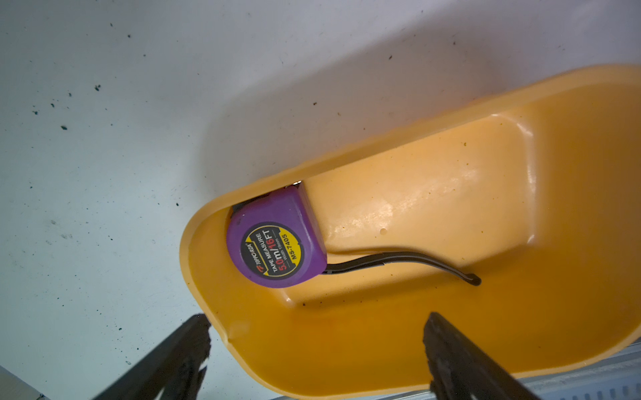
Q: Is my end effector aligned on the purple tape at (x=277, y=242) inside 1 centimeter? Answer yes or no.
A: No
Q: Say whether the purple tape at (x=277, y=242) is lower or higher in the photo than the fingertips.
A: Higher
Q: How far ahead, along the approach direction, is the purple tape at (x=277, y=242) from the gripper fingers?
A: Roughly 6.7 centimeters
